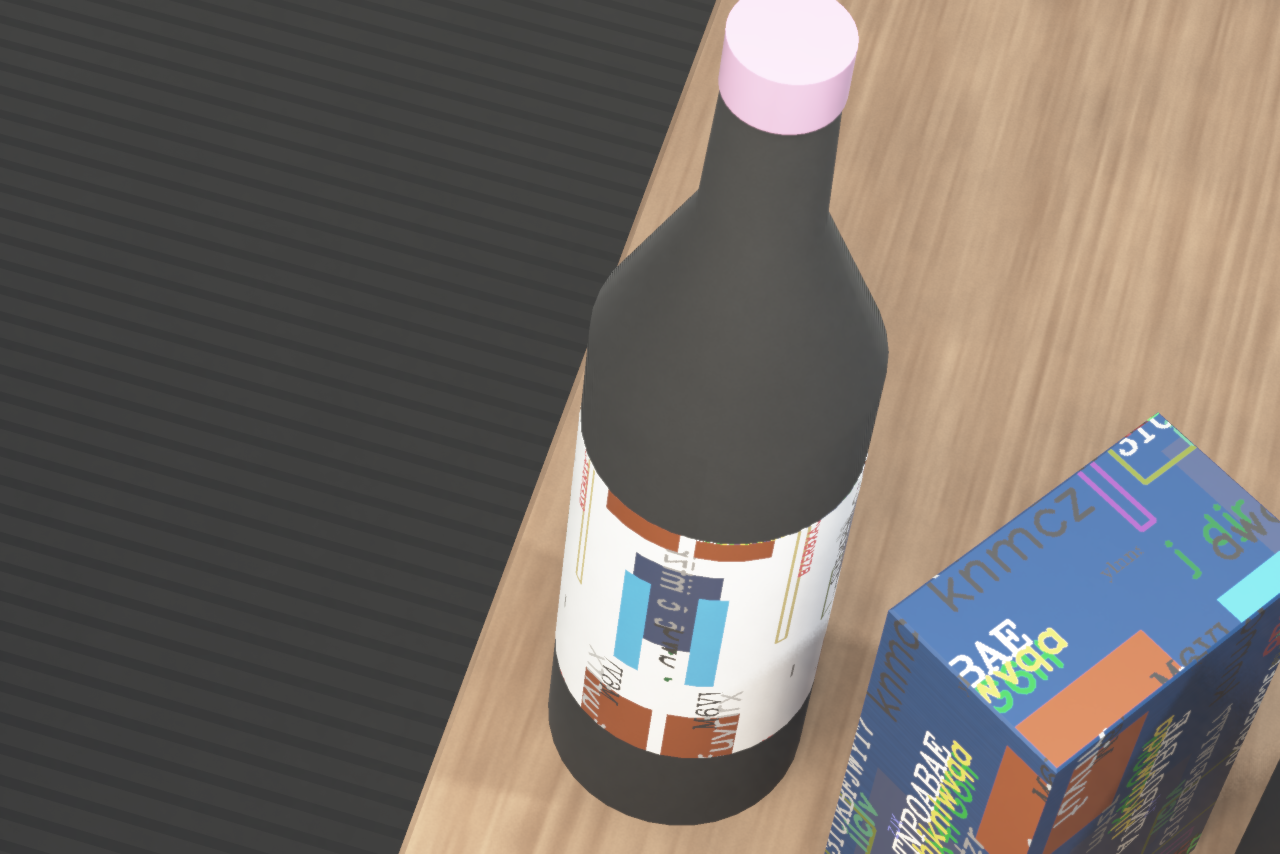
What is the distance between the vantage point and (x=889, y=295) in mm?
1086

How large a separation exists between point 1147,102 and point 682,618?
1.163ft

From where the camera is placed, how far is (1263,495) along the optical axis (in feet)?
3.45

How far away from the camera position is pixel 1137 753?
84.8 cm

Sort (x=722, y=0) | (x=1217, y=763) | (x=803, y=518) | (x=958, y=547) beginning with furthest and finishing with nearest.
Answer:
(x=722, y=0), (x=958, y=547), (x=1217, y=763), (x=803, y=518)

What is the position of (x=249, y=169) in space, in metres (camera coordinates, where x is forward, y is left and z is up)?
(2.038, 0.240, 0.158)

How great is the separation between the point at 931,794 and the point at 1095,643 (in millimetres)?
67

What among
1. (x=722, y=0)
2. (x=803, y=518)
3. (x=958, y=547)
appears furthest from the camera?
(x=722, y=0)

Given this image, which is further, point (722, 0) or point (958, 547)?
point (722, 0)

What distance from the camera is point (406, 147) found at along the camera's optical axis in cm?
205.8

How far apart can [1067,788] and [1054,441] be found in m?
0.25

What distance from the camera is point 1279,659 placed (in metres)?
0.89

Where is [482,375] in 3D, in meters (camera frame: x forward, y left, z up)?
(1.962, 0.093, 0.030)

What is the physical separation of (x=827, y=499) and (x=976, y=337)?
24.7 centimetres

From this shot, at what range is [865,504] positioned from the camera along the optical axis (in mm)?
1037

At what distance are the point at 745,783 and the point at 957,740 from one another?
0.432 ft

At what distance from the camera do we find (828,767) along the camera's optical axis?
982 millimetres

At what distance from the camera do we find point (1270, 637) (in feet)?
2.83

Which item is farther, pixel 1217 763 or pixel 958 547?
pixel 958 547

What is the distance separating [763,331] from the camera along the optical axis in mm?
796

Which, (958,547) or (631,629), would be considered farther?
(958,547)

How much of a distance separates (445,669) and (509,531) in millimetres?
100

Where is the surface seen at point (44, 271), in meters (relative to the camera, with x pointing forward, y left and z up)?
(1.981, 0.356, 0.093)
